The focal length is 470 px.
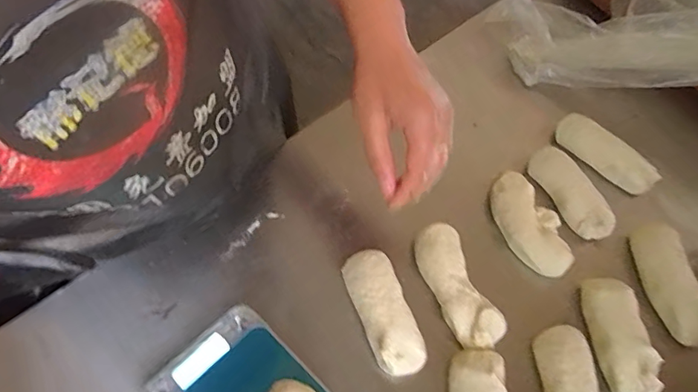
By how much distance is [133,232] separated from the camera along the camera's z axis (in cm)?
35.7

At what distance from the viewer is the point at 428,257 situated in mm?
428

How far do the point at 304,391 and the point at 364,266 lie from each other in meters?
0.120

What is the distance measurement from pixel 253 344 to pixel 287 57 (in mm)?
318

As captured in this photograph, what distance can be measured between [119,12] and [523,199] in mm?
380

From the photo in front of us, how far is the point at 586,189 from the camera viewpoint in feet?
1.534

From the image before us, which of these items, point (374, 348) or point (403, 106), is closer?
point (403, 106)

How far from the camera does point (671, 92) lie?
56.4 cm

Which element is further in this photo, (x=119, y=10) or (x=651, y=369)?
(x=651, y=369)

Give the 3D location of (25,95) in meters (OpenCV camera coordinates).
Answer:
(-0.123, -0.039, 0.180)

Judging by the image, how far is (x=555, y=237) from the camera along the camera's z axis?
0.438m

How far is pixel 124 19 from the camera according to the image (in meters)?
0.200

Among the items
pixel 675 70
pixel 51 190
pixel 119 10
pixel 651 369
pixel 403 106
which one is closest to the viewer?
pixel 119 10

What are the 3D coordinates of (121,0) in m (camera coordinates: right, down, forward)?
(-0.093, -0.080, 0.193)

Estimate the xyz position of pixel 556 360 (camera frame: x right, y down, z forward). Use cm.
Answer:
(17.0, 13.5, 38.5)

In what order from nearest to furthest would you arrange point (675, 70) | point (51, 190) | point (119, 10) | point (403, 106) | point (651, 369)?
point (119, 10), point (51, 190), point (403, 106), point (651, 369), point (675, 70)

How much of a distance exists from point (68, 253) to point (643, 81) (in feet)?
1.929

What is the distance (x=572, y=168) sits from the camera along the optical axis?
19.09 inches

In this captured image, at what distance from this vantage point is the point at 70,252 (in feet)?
1.129

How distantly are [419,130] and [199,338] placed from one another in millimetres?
230

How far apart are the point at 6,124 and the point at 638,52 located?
58.3 cm

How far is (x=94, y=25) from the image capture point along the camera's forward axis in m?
0.190
